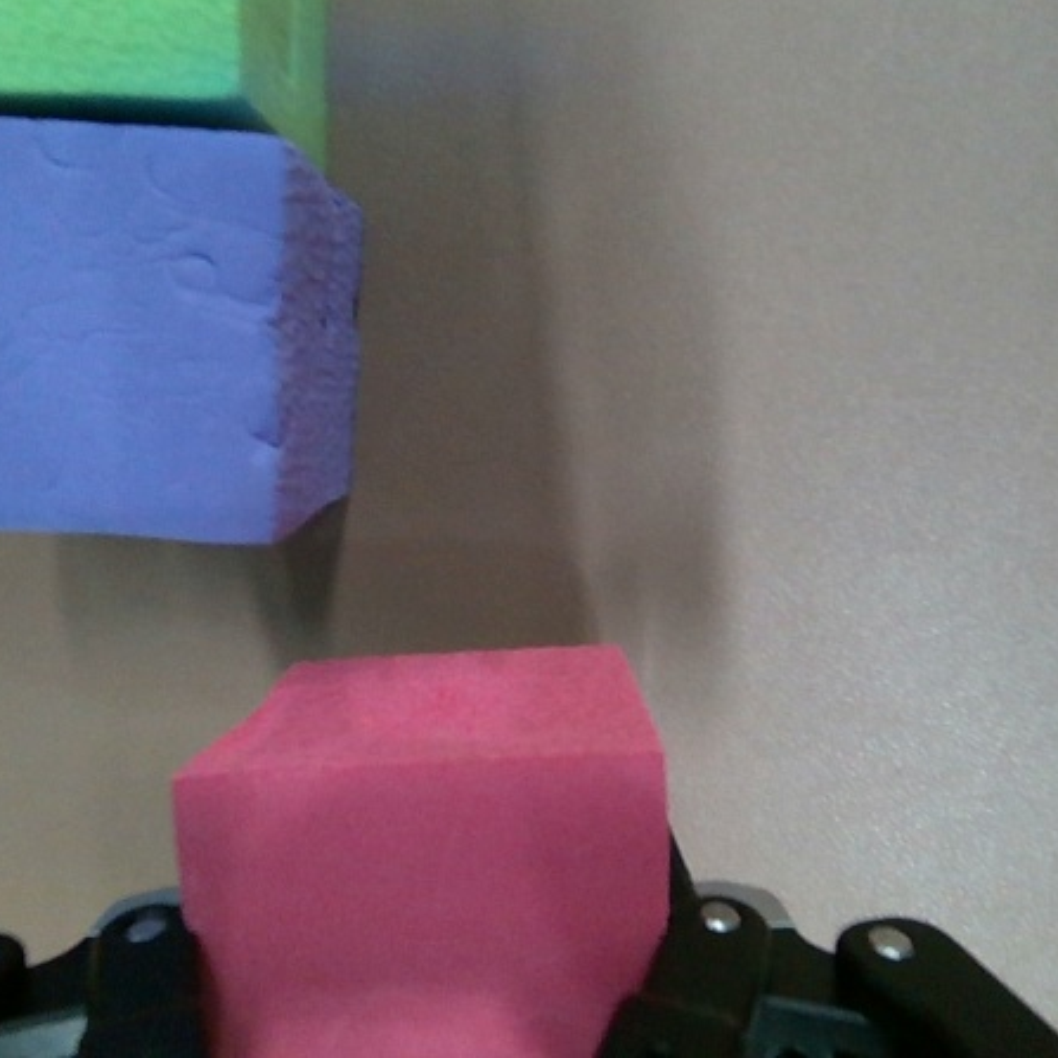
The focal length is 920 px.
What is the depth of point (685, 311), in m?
0.178
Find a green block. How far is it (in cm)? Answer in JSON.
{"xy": [126, 22], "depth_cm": 12.6}
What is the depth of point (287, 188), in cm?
13.3
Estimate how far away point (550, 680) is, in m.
0.159
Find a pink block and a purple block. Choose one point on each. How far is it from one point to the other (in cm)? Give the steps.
Pink block: at (422, 846), depth ≈ 11.8 cm
Purple block: at (117, 306), depth ≈ 13.1 cm
Difference in the image plane ≈ 8.6 cm
Depth difference = 13.1 - 11.8 = 1.3 cm
Total distance = √(difference in the image plane² + depth difference²) = √(8.6² + 1.3²) = 8.7 cm
